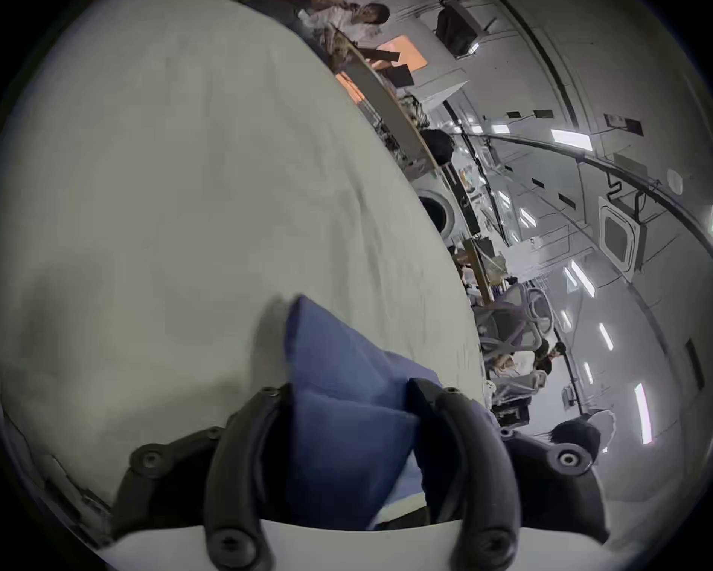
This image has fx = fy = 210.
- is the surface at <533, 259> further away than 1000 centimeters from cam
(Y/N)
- N
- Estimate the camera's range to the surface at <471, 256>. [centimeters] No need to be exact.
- 152 centimeters
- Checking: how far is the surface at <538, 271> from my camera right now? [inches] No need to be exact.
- 213 inches
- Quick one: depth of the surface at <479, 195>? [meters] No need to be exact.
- 1.35 meters
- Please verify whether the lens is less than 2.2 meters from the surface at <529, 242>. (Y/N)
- N
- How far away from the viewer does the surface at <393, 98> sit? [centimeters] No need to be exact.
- 80 centimeters
